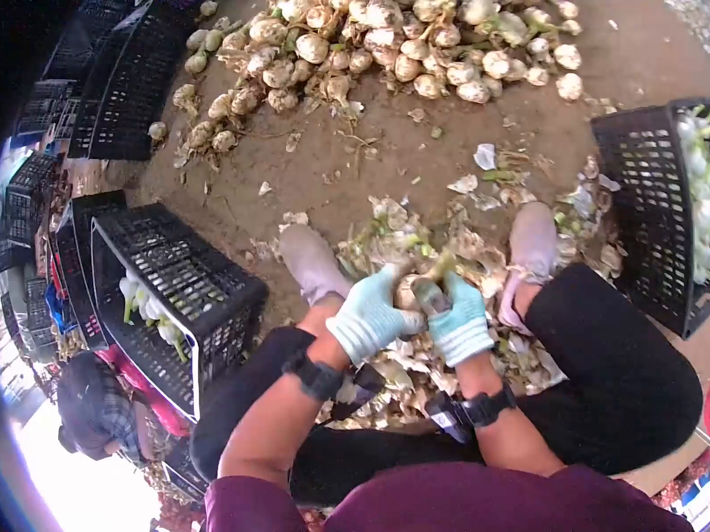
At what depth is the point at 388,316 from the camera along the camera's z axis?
257 mm

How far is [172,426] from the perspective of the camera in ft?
2.680

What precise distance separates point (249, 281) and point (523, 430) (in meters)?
0.533

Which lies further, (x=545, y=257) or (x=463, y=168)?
(x=463, y=168)

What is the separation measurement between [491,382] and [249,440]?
0.253 m

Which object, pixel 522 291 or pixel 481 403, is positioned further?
pixel 522 291

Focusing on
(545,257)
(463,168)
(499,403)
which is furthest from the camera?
(463,168)

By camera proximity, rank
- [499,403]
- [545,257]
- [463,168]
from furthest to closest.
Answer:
[463,168], [545,257], [499,403]

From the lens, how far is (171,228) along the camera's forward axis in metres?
0.554

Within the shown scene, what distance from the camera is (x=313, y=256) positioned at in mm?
475

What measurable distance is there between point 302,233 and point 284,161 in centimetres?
15.0

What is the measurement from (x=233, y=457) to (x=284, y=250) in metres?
0.363

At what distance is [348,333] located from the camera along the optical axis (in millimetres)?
247

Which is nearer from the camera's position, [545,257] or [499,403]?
[499,403]

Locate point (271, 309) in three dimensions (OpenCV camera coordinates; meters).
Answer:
(-0.185, 0.092, 0.579)

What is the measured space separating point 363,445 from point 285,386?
1.205 ft

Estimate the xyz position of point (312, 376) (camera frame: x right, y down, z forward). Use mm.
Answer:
(-43, 102, 239)

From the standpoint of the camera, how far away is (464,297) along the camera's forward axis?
25.7 centimetres

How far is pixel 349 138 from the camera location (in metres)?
0.456

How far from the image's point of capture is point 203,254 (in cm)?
54.7

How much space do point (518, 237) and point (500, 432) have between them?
332mm

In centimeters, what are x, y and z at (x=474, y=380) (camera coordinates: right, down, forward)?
(11.7, 11.7, 24.0)

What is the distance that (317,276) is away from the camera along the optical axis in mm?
469
